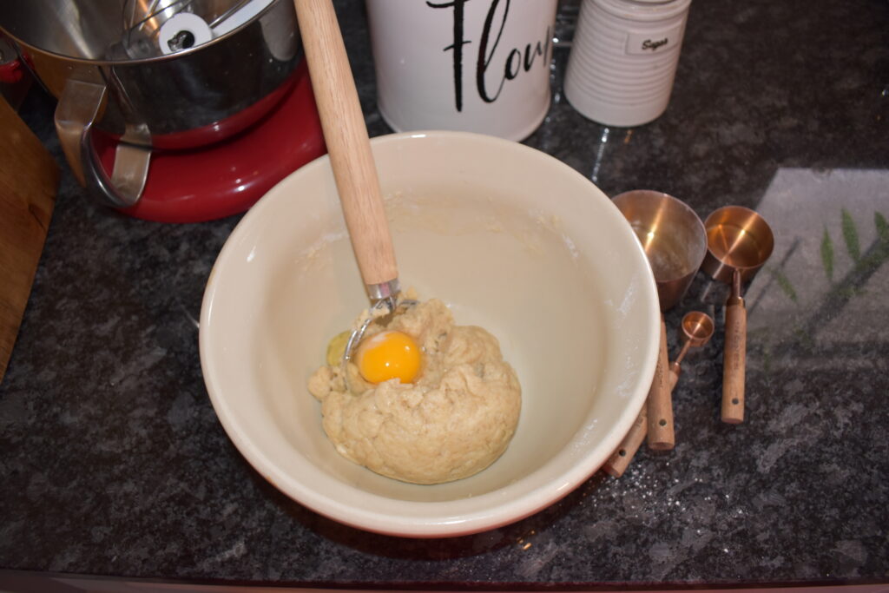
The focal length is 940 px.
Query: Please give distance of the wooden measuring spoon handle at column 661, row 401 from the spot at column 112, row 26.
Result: Approximately 50.5cm.
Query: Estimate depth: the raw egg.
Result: 60.5cm, roughly.
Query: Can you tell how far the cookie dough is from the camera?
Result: Approximately 57.5cm.
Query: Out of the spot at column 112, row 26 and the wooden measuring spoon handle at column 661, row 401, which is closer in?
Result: It's the wooden measuring spoon handle at column 661, row 401.
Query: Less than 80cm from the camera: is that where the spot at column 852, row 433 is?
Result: yes
